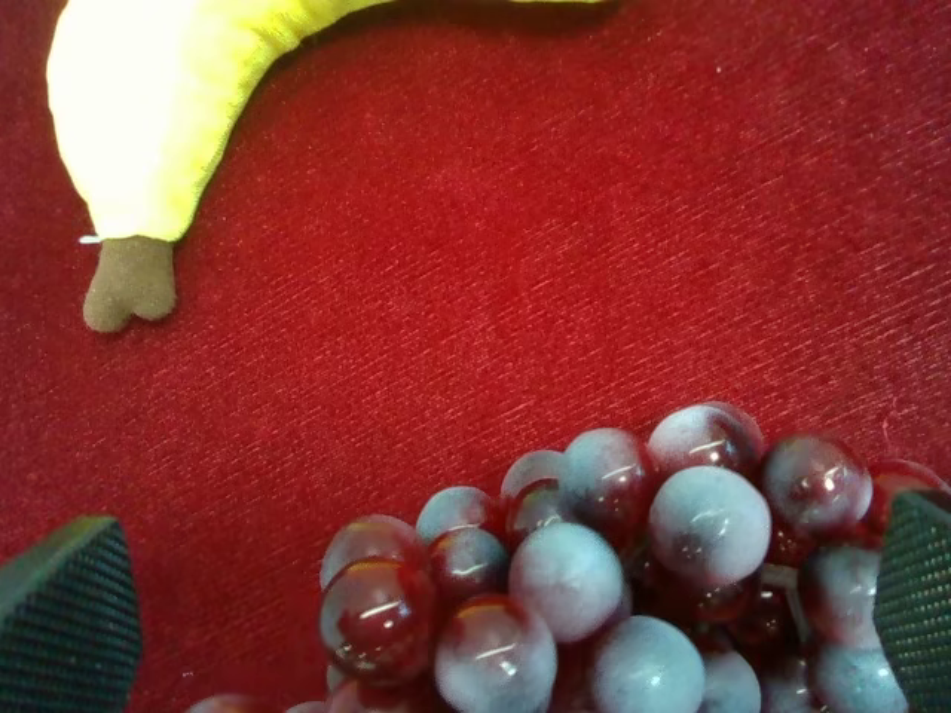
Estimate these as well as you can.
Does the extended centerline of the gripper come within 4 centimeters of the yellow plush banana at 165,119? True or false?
False
